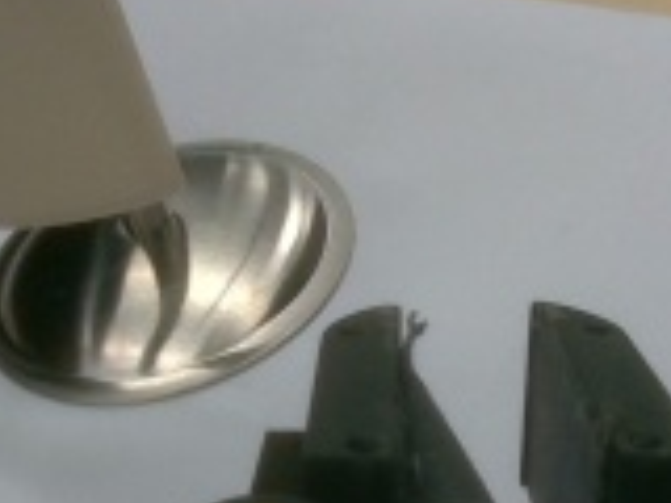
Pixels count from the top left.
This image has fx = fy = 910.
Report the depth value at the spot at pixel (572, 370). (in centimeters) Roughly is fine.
9
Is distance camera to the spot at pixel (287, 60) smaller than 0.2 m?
Nope
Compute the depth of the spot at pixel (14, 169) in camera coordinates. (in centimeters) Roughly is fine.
29
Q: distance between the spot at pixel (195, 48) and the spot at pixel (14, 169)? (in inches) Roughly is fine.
9
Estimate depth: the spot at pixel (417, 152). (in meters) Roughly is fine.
0.39
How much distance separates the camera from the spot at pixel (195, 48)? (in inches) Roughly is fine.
19
